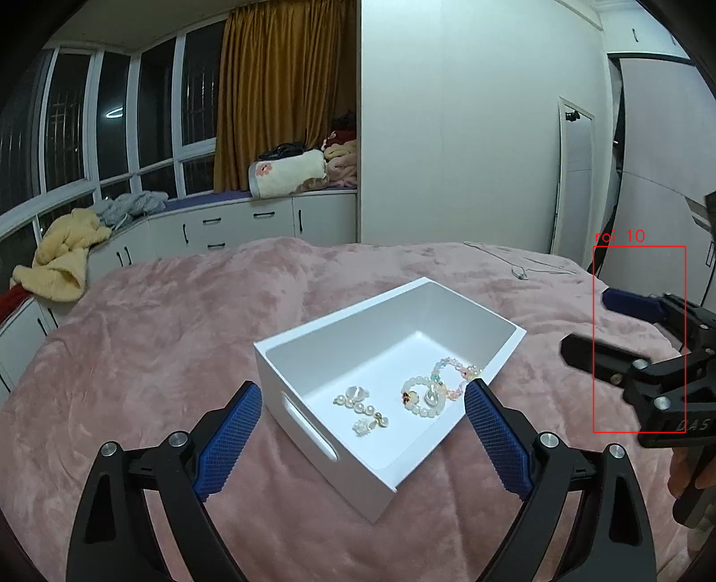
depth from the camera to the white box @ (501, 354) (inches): 11.1
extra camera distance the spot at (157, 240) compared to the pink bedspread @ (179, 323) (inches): 41.0
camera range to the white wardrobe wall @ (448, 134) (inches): 42.1
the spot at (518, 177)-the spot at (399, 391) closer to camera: spot at (399, 391)
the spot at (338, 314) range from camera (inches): 12.6
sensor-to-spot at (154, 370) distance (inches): 13.9
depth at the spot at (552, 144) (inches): 43.3
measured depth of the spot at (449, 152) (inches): 44.0
